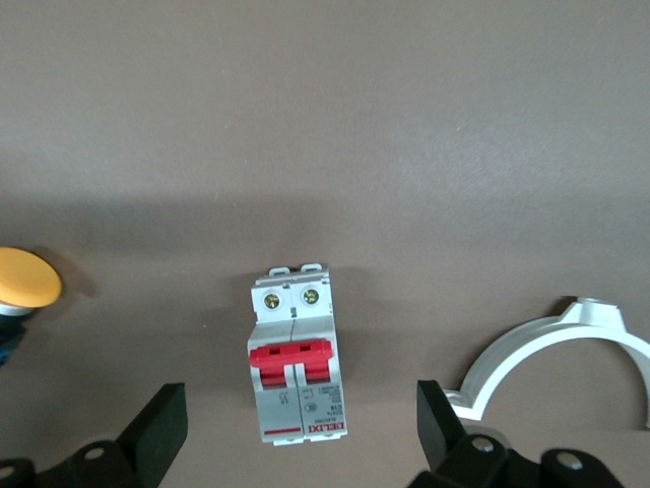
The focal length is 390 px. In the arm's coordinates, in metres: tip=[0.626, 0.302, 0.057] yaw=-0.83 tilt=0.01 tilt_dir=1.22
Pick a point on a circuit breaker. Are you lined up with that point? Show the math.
Circuit breaker: pixel (297, 356)
Where the gripper would land: (301, 388)
Offset right in the image ≈ 0.000 m
Offset up in the image ≈ 0.021 m
Image right, in the arm's axes = (cos(yaw), sin(yaw)) = (cos(-0.83), sin(-0.83)) = (0.675, -0.738)
Image up, in the arm's axes = (-sin(yaw), cos(yaw)) = (0.738, 0.675)
Move = offset right · image right + offset up · image up = 0.000 · (0.675, -0.738) + 0.021 · (0.738, 0.675) = (0.015, 0.014) m
Goal = tip + move = (0.626, 0.302) + (0.015, 0.014) = (0.641, 0.316) m
Distance to move = √(0.015² + 0.014²) = 0.021 m
Lined up (within 0.02 m)? 0.021 ≥ 0.02, so no
